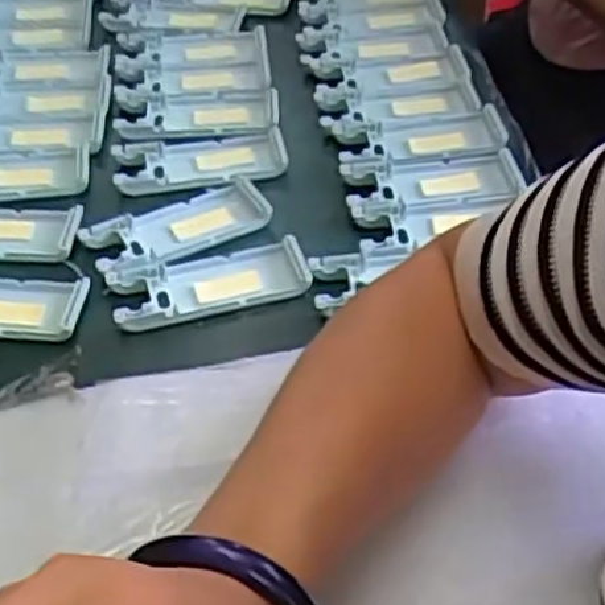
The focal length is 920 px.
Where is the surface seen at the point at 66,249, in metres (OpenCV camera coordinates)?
(-0.131, -0.029, 0.522)

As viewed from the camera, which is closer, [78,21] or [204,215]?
[204,215]

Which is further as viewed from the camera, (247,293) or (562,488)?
(247,293)

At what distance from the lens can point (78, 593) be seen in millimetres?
206

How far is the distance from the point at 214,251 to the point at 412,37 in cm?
25.8

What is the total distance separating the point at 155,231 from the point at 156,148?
79 millimetres

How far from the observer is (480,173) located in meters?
0.560

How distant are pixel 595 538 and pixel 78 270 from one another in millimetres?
307

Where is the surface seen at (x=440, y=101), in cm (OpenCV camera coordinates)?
(9.2, -13.3, 61.6)

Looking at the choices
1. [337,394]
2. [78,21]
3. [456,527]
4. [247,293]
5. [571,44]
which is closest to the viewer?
[337,394]

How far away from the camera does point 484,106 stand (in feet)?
1.972

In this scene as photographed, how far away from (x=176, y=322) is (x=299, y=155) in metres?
0.157

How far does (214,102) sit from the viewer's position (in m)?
0.622

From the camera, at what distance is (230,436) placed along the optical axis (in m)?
0.414

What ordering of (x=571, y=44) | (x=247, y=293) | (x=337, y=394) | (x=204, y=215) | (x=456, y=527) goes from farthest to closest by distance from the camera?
(x=571, y=44), (x=204, y=215), (x=247, y=293), (x=456, y=527), (x=337, y=394)

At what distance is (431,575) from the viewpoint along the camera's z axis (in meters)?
0.357

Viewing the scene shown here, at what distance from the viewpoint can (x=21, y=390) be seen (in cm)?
44.8

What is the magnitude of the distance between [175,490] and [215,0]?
1.488ft

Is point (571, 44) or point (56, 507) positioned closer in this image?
point (56, 507)

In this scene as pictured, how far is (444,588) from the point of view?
0.354 meters

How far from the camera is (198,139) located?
598 millimetres

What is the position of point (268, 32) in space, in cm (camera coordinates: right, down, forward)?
(-2.4, -19.7, 68.8)

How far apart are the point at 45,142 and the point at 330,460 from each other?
37.3cm
